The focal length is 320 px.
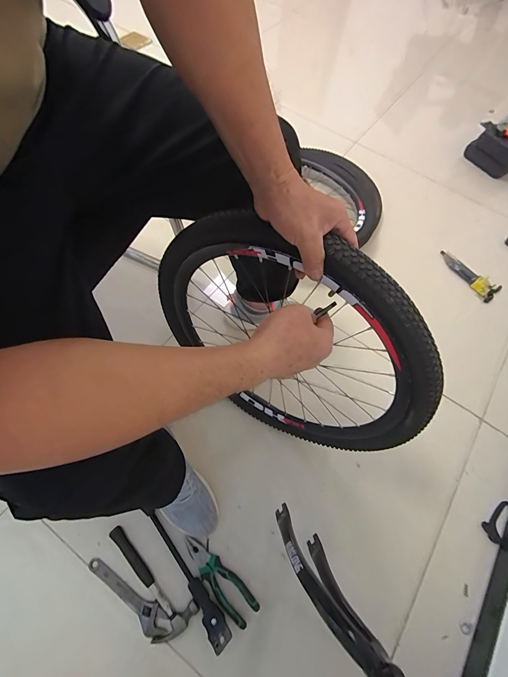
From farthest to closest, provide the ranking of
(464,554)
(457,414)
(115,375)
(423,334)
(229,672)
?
(457,414)
(464,554)
(229,672)
(423,334)
(115,375)

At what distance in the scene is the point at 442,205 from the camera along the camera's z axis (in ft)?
3.91

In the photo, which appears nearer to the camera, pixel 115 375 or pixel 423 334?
pixel 115 375

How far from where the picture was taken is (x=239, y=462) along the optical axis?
0.75m

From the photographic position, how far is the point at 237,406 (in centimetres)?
79.5

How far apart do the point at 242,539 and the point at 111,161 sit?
28.53 inches

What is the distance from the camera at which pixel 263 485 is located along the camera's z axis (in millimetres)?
731

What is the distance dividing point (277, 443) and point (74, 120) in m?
0.70

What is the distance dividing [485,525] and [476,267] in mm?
728

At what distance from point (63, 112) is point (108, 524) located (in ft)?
2.34

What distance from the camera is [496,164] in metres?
1.19

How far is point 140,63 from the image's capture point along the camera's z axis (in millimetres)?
419

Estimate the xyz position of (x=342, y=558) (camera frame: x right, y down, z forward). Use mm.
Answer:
(183, 455, 663)

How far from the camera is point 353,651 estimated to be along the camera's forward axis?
36.6 cm

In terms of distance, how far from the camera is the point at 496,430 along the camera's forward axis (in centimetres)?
80.9

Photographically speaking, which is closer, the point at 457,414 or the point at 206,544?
the point at 206,544

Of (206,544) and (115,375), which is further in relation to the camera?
(206,544)

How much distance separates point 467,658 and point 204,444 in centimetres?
64.9

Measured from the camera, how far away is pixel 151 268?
0.97m

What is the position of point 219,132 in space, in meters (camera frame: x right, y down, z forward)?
(-0.038, -0.224, 0.348)

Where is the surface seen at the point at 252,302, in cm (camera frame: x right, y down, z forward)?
(-0.3, -9.1, 80.3)

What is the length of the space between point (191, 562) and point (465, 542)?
0.58m

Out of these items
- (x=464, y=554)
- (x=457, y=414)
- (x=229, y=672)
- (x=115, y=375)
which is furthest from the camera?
(x=457, y=414)
